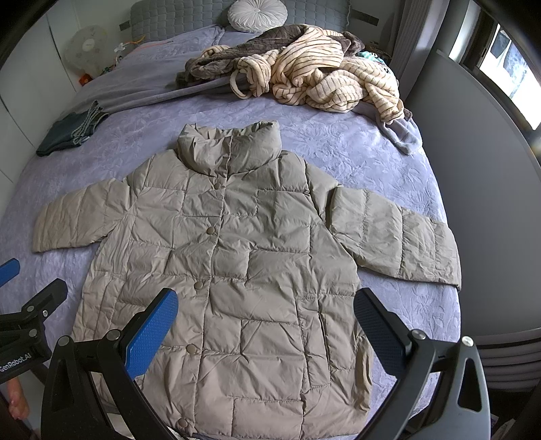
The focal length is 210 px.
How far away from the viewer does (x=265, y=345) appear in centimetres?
25.2

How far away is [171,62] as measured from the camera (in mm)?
656

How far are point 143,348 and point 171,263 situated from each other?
26.0 centimetres

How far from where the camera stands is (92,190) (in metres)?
0.362

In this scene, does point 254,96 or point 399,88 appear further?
point 399,88

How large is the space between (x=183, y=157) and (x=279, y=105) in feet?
1.120

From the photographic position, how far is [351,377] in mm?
231

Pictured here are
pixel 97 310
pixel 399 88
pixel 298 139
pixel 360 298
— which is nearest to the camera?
pixel 360 298

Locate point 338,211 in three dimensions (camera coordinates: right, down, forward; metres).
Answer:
(0.129, -0.031, 0.347)

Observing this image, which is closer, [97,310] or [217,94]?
[97,310]

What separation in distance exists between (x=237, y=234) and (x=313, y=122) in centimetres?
37.7

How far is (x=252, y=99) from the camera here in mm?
549

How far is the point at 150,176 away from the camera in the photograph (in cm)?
37.6

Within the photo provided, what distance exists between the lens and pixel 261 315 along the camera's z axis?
272mm

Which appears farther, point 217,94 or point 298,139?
point 217,94

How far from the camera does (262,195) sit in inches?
14.69

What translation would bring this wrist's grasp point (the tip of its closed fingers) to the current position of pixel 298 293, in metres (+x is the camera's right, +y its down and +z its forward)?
(0.049, 0.057, 0.165)

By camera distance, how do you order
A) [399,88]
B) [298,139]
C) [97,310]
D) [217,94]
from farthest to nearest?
[399,88]
[217,94]
[298,139]
[97,310]

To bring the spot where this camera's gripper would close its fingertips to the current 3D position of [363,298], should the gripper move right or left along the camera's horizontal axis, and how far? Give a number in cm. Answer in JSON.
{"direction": "right", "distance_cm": 5.1}

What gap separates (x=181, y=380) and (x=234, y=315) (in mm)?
129

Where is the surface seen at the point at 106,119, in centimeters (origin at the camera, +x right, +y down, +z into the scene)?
(-59.6, -41.5, 52.8)

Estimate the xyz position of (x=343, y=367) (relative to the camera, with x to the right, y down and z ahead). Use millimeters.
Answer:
(117, 201, 240)

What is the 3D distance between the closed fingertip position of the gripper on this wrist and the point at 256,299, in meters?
0.168

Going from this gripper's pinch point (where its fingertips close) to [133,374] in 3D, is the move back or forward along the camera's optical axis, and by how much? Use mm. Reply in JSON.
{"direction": "back", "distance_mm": 75}

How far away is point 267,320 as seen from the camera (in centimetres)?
27.0

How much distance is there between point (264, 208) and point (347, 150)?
266mm

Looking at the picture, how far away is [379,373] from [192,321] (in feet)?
1.052
